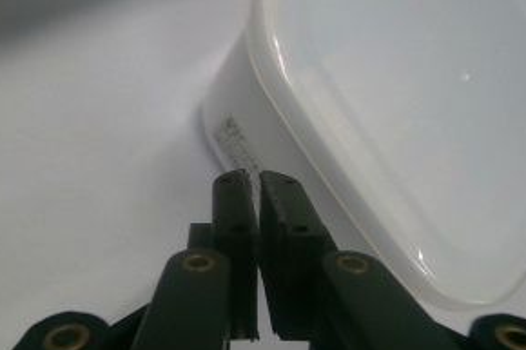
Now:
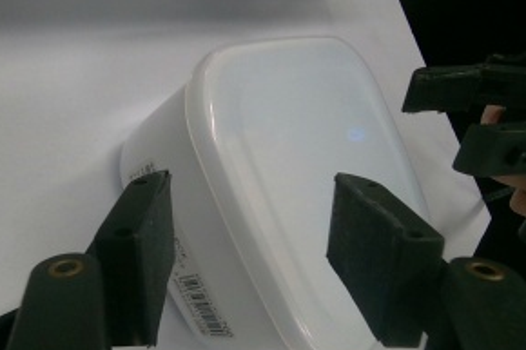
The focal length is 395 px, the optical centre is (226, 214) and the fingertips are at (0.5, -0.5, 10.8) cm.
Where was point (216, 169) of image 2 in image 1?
[295, 110]
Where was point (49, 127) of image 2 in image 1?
[131, 103]
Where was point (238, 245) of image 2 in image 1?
[335, 189]
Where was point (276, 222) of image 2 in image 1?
[376, 155]
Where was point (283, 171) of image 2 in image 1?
[377, 93]
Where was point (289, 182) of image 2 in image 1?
[386, 105]
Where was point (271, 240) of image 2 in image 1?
[371, 178]
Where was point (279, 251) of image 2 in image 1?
[384, 188]
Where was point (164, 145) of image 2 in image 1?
[238, 96]
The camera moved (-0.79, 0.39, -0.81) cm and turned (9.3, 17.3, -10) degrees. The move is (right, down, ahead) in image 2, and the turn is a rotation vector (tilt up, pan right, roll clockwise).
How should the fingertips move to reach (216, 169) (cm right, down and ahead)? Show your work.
Match in image 1: (295, 110)
Lens distortion: small
Without the rotation = (295, 110) rotated by (-9.3, -17.3, 10) degrees = (186, 180)
Disparity in x = 186 - 216 = -30 px
Pixels from centre = 186 - 226 = -40 px
Depth = (focal length × move right - pixels from centre × move ahead) / disparity = (395 × (-0.79) - (-40) × (-0.81)) / (-30) = (-312.05 - 32.4) / (-30) = -344.45 / (-30) = 11.5 cm
Right of the camera = (x - centre x) × depth / focal length = (216 - 226) × 11.5 / 395 = -0.3 cm
Down from the camera = (y - centre y) × depth / focal length = (169 - 214) × 11.5 / 395 = -1.3 cm
Offset = (right, down, depth) - fingertips = (-0.3, -1.3, 11.5) - (0.5, -0.5, 10.8) = (-0.8, -0.8, 0.7) cm
Between the fingers? maybe
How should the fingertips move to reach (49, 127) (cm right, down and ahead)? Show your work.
Match in image 1: (131, 103)
Lens distortion: small
Without the rotation = (131, 103) rotated by (-9.3, -17.3, 10) degrees = (16, 134)
Disparity in x = 16 - 49 = -33 px
Pixels from centre = 16 - 226 = -210 px
Depth = (focal length × move right - pixels from centre × move ahead) / disparity = (395 × (-0.79) - (-210) × (-0.81)) / (-33) = (-312.05 - 170.1) / (-33) = -482.15 / (-33) = 14.6 cm
Right of the camera = (x - centre x) × depth / focal length = (49 - 226) × 14.6 / 395 = -6.5 cm
Down from the camera = (y - centre y) × depth / focal length = (127 - 214) × 14.6 / 395 = -3.2 cm
Offset = (right, down, depth) - fingertips = (-6.5, -3.2, 14.6) - (0.5, -0.5, 10.8) = (-7.0, -2.7, 3.8) cm
Between the fingers? no
